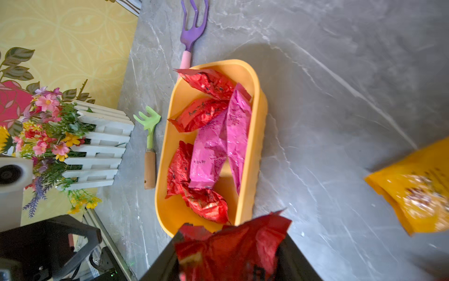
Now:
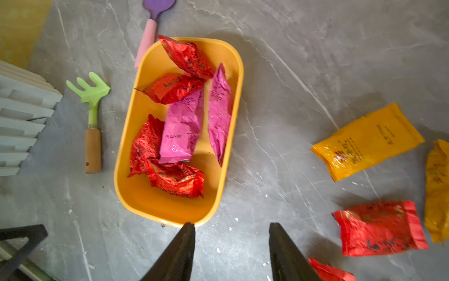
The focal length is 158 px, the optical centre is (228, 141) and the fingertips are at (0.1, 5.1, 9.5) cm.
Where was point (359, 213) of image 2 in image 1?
out of view
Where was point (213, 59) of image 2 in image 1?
[235, 78]
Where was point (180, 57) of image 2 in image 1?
[198, 86]
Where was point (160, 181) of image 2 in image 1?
[190, 205]
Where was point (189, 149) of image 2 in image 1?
[212, 175]
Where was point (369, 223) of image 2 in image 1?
out of view
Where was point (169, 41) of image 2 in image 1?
[187, 73]
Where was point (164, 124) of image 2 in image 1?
[192, 149]
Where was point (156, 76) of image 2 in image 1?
[186, 104]
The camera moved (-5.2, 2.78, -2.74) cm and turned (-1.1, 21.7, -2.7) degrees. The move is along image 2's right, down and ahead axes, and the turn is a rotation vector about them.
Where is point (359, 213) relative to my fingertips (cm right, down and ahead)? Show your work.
In image 1: out of view, so can't triangulate
Estimated depth ≈ 20.9 cm
Right of the camera ≈ 17.3 cm
Down from the camera ≈ 8.9 cm
From the fingertips = (right, down, depth) − fingertips = (17.3, 8.9, 20.9) − (0.1, 5.1, 9.5) = (17.2, 3.8, 11.4) cm
Between the fingers? no
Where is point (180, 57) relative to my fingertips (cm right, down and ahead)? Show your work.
In image 1: (198, 86)
Lens distortion: small
Corrected for the turn = (198, 86) rotated by (1.1, -21.7, 2.7) degrees = (130, 70)
Parallax in x = 130 − 180 = -50 px
Pixels from centre = 130 − 228 = -98 px
Depth = (focal length × move right − pixels from centre × move ahead) ÷ parallax = (158 × (-5.2) − (-98) × (-2.74)) ÷ (-50) = (-821.6 − 268.52) ÷ (-50) = -1090.12 ÷ (-50) = 21.8 cm
Right of the camera ≈ -6.7 cm
Down from the camera ≈ -10.8 cm
From the fingertips = (right, down, depth) − fingertips = (-6.7, -10.8, 21.8) − (0.1, 5.1, 9.5) = (-6.8, -15.9, 12.3) cm
Between the fingers? no
